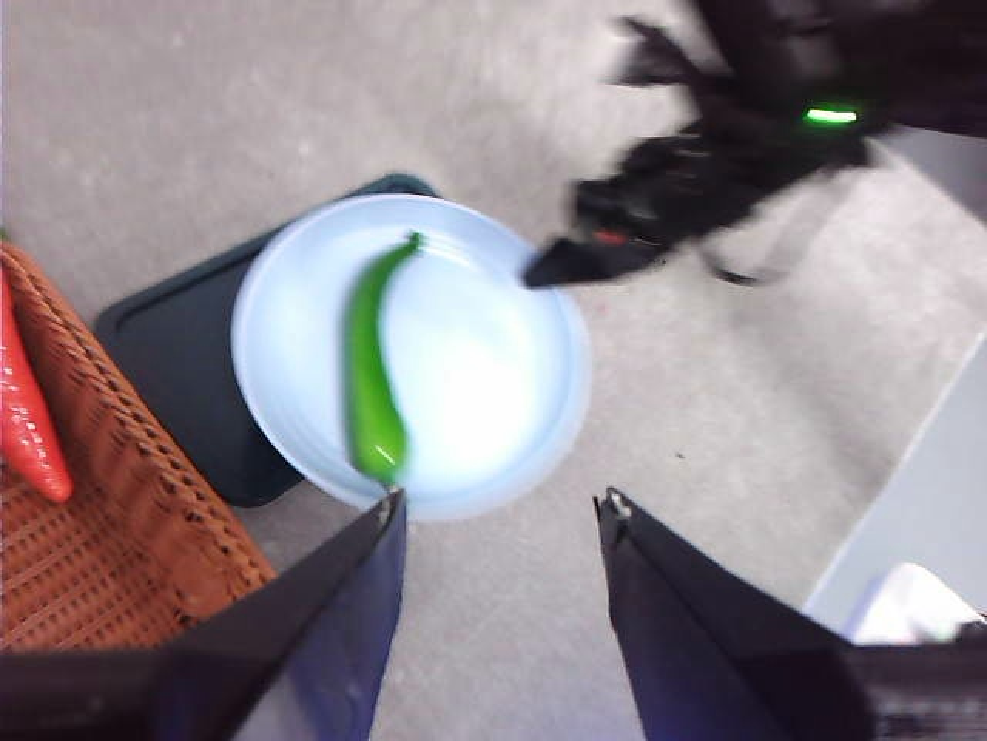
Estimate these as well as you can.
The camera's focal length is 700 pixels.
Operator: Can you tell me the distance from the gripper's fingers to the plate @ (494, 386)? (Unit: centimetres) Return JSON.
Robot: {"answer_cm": 27.7}
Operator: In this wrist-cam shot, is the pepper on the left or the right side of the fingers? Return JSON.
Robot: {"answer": "left"}
